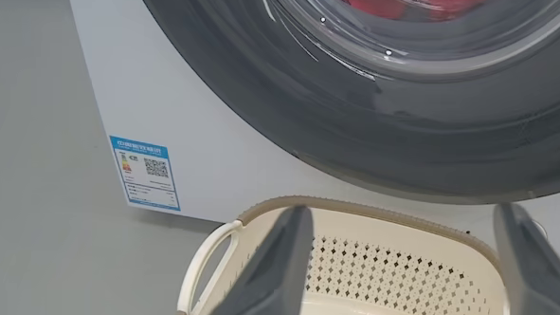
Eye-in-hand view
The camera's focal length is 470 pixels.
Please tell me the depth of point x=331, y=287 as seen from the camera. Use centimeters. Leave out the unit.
50.2
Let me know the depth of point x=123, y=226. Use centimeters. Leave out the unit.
60.9
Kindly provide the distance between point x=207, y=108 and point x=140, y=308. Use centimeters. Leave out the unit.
22.3
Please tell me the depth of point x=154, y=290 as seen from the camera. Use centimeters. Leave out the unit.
54.6
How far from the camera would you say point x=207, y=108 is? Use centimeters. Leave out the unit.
47.3
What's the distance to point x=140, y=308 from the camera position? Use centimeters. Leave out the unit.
53.1
